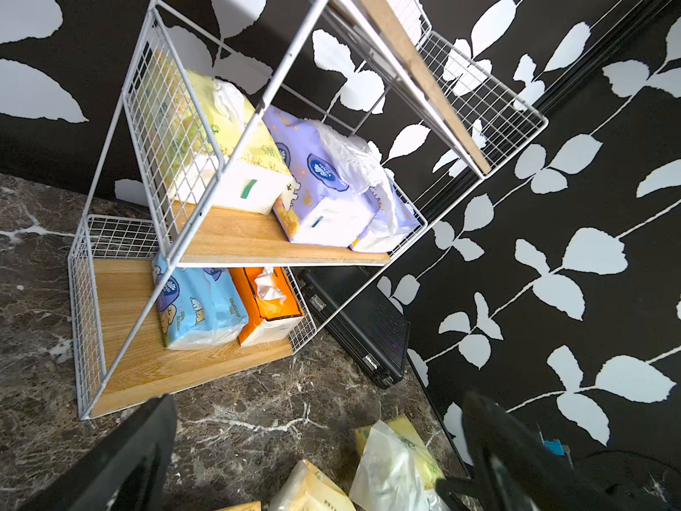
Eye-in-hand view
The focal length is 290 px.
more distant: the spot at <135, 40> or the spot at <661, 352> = the spot at <661, 352>
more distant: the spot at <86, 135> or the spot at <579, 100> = the spot at <579, 100>
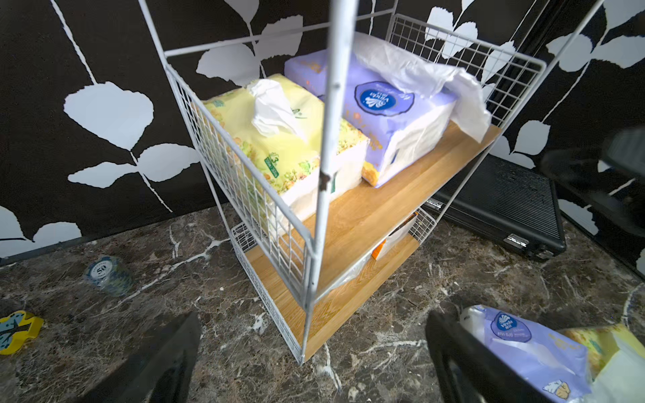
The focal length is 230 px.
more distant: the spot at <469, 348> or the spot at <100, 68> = the spot at <100, 68>
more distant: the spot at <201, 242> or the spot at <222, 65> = the spot at <201, 242>
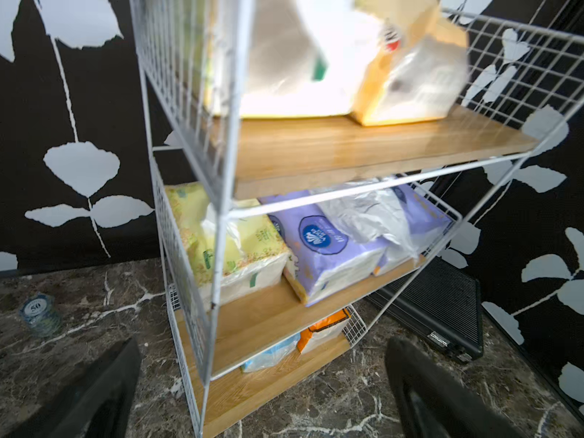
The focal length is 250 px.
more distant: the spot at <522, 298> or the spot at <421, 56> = the spot at <522, 298>
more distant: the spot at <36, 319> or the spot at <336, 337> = the spot at <336, 337>
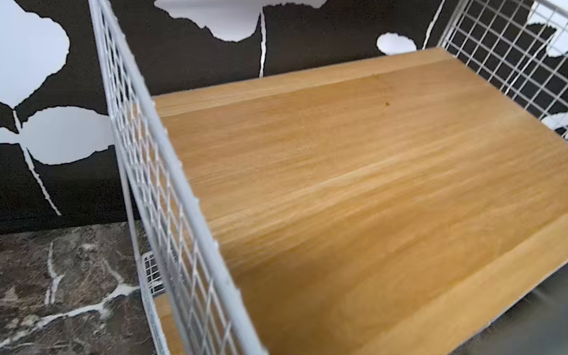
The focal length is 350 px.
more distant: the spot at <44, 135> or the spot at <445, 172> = the spot at <44, 135>
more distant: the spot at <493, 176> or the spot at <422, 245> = the spot at <493, 176>
